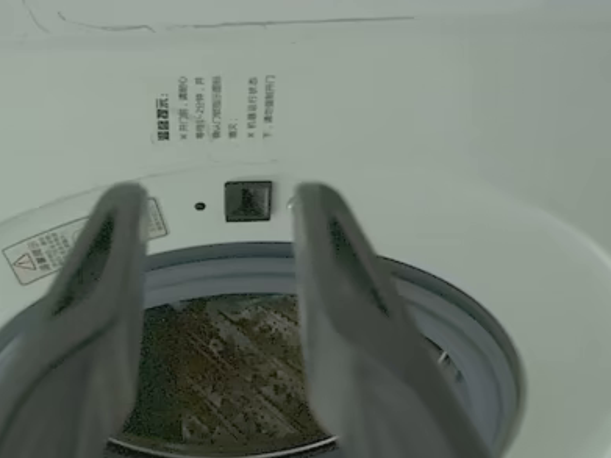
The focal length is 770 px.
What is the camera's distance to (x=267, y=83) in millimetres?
297

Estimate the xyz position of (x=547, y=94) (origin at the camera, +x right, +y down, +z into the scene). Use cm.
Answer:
(9.6, -5.4, 32.0)

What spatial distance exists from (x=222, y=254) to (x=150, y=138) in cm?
9.6

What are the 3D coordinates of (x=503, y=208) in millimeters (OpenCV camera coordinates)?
(93, -11, 383)

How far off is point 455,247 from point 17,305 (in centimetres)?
22.4

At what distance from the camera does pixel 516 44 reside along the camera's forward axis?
0.302 m

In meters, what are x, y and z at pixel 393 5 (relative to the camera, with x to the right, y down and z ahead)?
(0.033, -0.086, 0.297)

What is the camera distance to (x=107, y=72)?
0.283 meters

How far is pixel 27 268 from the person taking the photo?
37.3cm

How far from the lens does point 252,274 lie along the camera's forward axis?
0.394m

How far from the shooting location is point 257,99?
0.987 feet

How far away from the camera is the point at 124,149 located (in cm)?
30.7

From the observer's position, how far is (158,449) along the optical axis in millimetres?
650

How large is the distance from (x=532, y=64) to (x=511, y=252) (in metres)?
0.126

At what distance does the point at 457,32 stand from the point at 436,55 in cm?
1.1

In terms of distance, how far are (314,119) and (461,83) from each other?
5.9 cm

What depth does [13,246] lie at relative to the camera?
0.360 m
